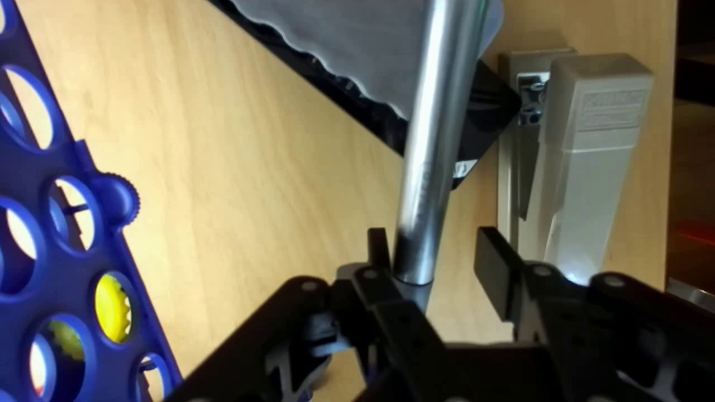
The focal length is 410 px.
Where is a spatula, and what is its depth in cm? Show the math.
Pixel: (433, 162)
Edge pixels: (406, 147), (457, 155)
Size in the image = √((457 - 406)² + (155 - 147)²) = 52 px
Actual size ≈ 1.8 cm
Depth = focal length · actual size / size in the image = 410 · 1.8 / 52 = 14.2 cm
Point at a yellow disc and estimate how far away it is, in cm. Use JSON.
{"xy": [113, 307], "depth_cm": 15.2}
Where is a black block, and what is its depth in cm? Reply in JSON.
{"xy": [346, 44], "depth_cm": 15.6}
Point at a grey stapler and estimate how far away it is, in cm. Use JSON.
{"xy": [592, 162], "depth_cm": 16.5}
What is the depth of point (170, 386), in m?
0.164
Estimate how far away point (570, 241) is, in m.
0.178
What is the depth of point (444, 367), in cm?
7.9
